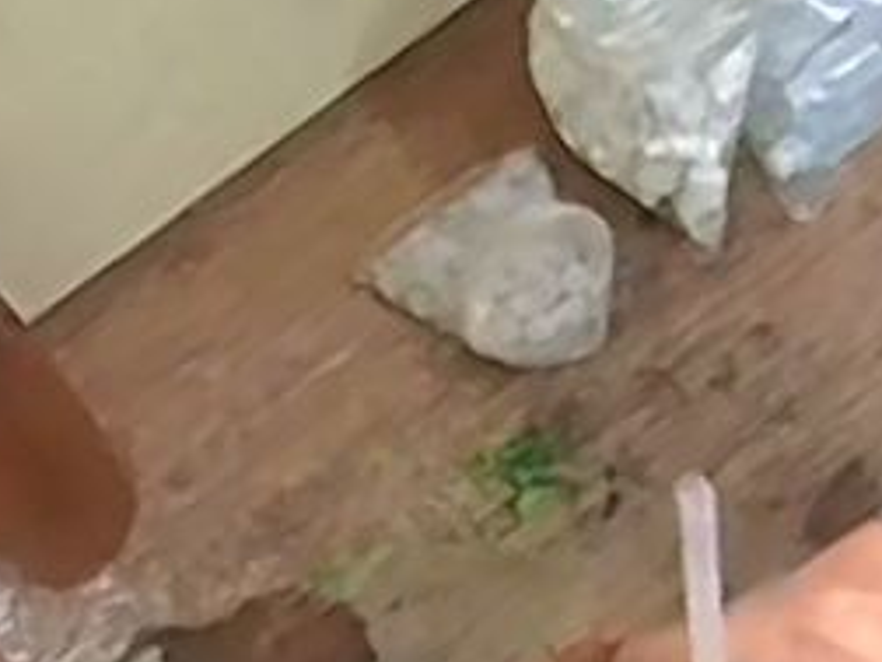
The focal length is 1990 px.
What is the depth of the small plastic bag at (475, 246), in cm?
81.9
